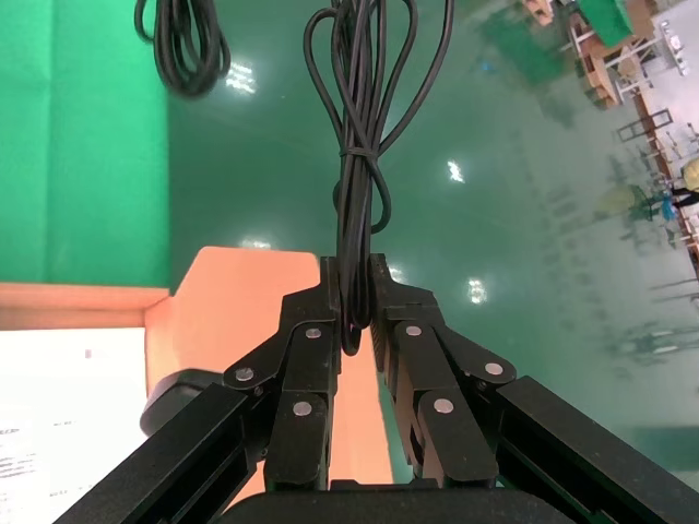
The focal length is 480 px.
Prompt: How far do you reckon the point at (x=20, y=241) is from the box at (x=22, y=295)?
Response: 46 millimeters.

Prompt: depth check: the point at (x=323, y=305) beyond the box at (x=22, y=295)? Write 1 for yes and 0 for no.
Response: 0

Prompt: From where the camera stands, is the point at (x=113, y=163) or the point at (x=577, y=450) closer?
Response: The point at (x=577, y=450).

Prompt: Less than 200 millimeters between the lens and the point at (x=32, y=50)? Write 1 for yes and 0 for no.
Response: 0

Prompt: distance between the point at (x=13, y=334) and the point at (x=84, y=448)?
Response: 101 millimeters.

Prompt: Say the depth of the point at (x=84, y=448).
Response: 351 millimeters.

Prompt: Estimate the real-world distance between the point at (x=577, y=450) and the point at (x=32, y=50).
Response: 484 millimeters.

